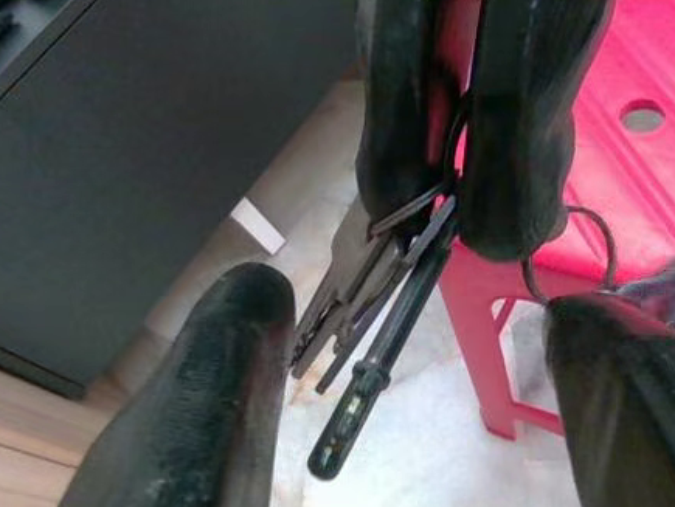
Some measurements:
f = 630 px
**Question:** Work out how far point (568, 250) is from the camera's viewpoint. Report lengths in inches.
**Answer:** I'd estimate 14.9 in.

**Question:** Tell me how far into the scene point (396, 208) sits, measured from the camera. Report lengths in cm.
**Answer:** Its depth is about 9.7 cm.

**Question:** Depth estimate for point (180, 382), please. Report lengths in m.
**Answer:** 0.066 m, roughly.

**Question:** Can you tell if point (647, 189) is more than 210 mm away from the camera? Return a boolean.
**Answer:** true

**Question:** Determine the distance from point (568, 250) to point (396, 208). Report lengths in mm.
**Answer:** Estimated: 312 mm.

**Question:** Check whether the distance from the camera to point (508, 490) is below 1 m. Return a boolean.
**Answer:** true

